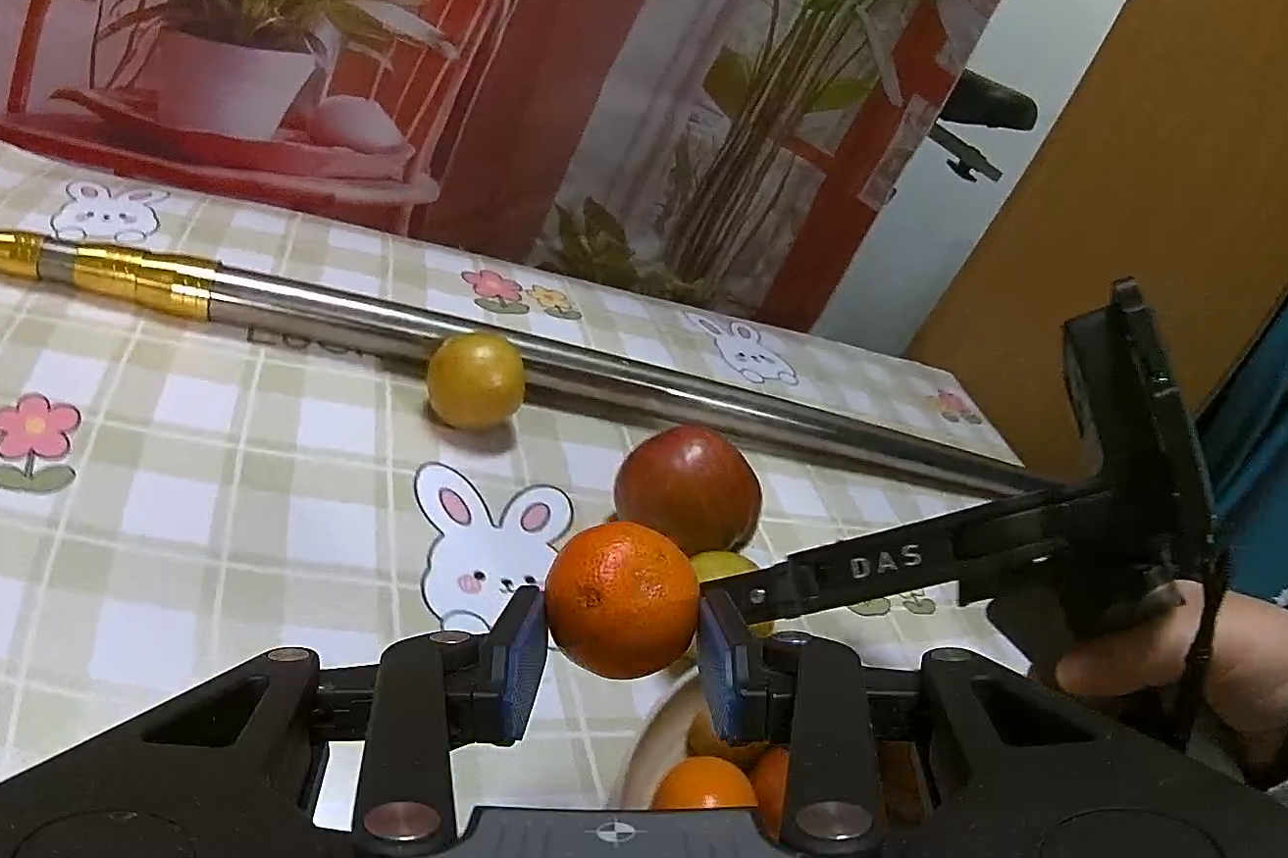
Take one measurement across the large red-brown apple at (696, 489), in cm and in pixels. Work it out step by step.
Physical size: about 6.5 cm
Opposite edges: (629, 454), (756, 522)
Size in pixels = sqrt((756 - 629)^2 + (522 - 454)^2) = 144 px
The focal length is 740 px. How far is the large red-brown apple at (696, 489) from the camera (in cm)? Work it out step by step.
Distance from the camera = focal length * physical size / size in pixels = 740 * 6.5 / 144 = 33.4 cm
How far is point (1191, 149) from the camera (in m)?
0.530
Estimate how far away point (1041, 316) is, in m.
0.677
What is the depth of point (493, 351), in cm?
33.6
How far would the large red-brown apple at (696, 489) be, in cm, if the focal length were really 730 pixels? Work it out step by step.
Distance from the camera = focal length * physical size / size in pixels = 730 * 6.5 / 144 = 33.0 cm
